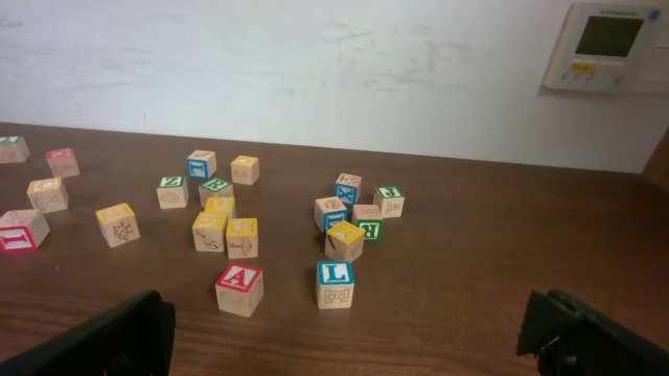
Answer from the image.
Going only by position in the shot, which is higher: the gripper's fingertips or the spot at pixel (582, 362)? The gripper's fingertips
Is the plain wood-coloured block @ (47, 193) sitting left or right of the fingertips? left
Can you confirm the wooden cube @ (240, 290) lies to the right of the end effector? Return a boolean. False
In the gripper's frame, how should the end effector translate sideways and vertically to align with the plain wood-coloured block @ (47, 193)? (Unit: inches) 13.2 left and 3.9 down
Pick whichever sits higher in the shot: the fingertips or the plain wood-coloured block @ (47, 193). The plain wood-coloured block @ (47, 193)
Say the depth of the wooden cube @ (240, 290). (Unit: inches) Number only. 10.9
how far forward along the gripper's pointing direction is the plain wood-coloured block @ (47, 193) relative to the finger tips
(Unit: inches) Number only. 11.0
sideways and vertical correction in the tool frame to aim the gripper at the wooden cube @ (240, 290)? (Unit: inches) 3.0 left and 4.8 down
